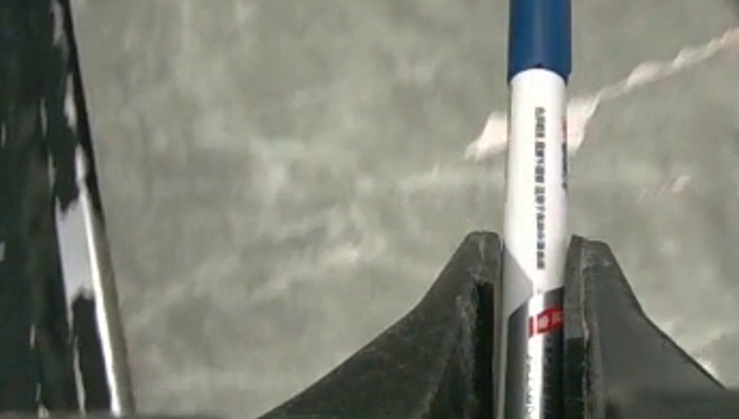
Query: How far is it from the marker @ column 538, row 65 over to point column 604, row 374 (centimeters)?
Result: About 8.8 cm.
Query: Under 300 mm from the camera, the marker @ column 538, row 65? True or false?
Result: True.
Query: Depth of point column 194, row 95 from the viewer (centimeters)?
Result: About 29.8 cm.
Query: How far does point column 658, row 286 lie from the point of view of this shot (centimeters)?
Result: About 22.6 cm.
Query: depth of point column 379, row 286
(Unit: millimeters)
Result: About 251 mm.
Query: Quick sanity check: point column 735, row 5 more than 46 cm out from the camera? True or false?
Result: False.
